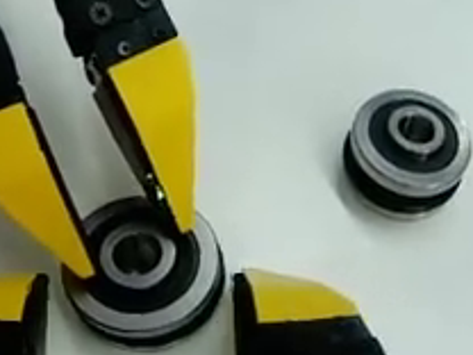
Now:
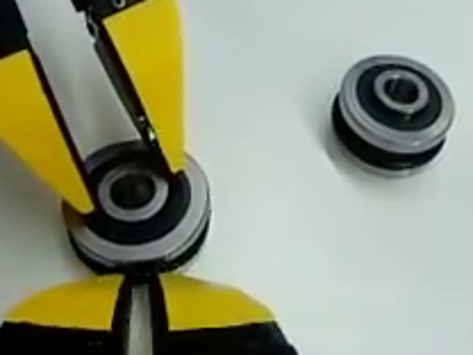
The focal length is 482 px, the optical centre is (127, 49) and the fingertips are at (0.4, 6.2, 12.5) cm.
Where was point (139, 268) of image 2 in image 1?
[146, 338]
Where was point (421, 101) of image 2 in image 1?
[438, 140]
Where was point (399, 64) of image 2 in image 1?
[413, 100]
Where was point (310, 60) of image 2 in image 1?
[317, 96]
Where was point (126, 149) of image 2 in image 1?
[129, 205]
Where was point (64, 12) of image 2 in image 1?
[61, 59]
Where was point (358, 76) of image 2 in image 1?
[370, 114]
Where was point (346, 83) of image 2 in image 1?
[358, 121]
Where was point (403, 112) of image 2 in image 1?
[419, 153]
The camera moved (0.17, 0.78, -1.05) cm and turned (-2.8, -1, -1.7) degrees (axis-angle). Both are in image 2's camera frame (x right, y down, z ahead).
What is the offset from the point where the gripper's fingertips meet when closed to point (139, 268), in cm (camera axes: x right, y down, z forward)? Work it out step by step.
Match in image 1: (146, 338)
Lens distortion: too large to triangulate
Depth ≈ 11.8 cm
Right of the camera ≈ 0.3 cm
Down from the camera ≈ 5.8 cm
Offset = (right, down, depth) − fingertips = (0.3, 5.8, 11.8) − (0.4, 6.2, 12.5) = (-0.1, -0.4, -0.7) cm
Between the fingers? yes
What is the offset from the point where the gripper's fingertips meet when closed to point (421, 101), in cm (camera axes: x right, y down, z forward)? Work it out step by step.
Match in image 1: (438, 140)
Lens distortion: too large to triangulate
Depth ≈ 13.4 cm
Right of the camera ≈ 9.5 cm
Down from the camera ≈ 1.7 cm
Offset = (right, down, depth) − fingertips = (9.5, 1.7, 13.4) − (0.4, 6.2, 12.5) = (9.1, -4.5, 0.9) cm
Between the fingers? no
